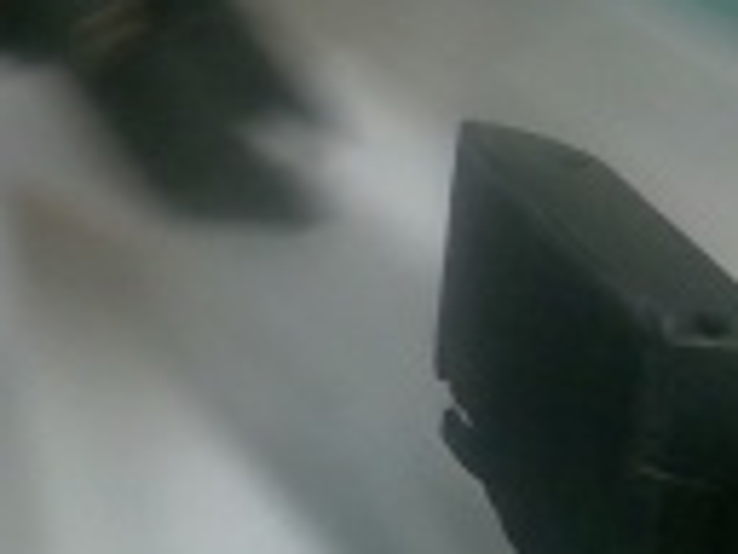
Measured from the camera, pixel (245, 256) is 21.4 cm away.
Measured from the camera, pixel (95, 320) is 20.8 cm away.
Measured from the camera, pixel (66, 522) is 19.2 cm away.
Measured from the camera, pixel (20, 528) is 19.0 cm away.
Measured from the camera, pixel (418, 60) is 22.1 cm away.
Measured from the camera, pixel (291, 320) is 21.1 cm away.
